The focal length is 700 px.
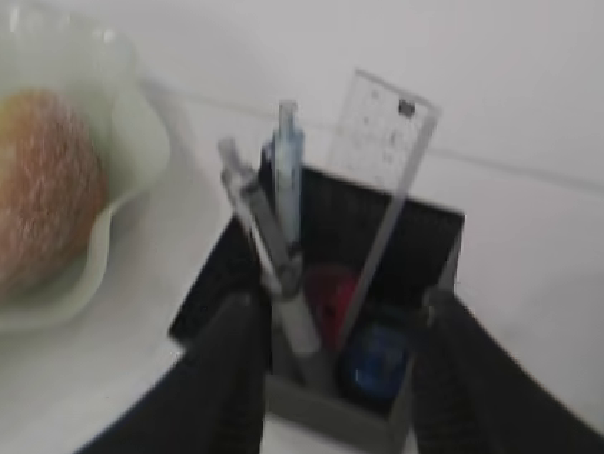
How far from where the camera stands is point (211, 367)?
0.309 feet

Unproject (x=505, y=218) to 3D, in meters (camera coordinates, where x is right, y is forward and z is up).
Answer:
(0.098, 0.334, 0.004)

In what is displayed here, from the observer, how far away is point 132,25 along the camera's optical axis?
16.74 inches

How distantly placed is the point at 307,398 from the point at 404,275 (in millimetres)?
56

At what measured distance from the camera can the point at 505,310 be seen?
12.37 inches

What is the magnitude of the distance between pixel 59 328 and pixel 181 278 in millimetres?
59

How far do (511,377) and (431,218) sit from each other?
14.1 centimetres

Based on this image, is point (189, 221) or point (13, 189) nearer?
point (13, 189)

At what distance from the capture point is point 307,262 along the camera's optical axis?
263 millimetres

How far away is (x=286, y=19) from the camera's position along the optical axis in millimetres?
411

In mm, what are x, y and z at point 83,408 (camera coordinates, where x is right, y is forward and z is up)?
(-95, 323, -79)

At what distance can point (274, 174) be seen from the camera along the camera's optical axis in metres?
0.230

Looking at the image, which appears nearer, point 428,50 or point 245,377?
point 245,377

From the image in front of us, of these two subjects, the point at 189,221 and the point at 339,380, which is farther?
the point at 189,221

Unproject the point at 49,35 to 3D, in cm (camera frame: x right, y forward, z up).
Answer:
(-13.4, 37.5, 10.2)

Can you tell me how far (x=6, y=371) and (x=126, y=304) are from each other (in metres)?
0.059

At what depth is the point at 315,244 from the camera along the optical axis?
25.6 centimetres

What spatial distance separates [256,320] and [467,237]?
0.238 meters

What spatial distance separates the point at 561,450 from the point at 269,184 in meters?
0.167

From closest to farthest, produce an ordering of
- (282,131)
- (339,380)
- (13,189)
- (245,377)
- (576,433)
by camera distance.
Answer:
1. (576,433)
2. (245,377)
3. (282,131)
4. (339,380)
5. (13,189)

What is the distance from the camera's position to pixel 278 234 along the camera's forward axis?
0.756 ft

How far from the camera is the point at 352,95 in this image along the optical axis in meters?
0.210

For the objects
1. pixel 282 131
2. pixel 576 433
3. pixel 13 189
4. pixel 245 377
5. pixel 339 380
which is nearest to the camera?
pixel 576 433
